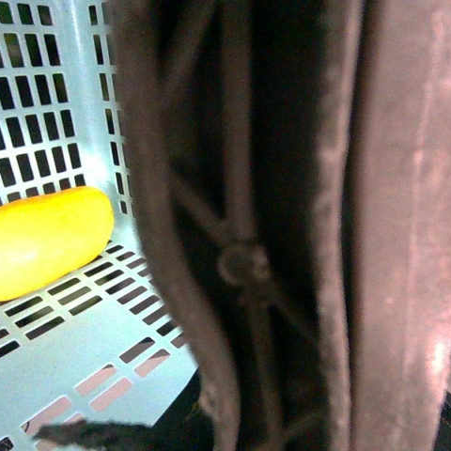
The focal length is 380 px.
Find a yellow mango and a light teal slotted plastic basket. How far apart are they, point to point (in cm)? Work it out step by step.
Yellow mango: at (38, 239), depth ≈ 25.6 cm
Light teal slotted plastic basket: at (89, 348), depth ≈ 23.7 cm
Difference across the image ≈ 8.2 cm
Depth difference = 25.6 − 23.7 = 1.9 cm
Total distance = √(difference across the image² + depth difference²) = √(8.2² + 1.9²) = 8.4 cm
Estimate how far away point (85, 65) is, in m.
0.278
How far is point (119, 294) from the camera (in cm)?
27.5
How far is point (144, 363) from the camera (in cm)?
23.1
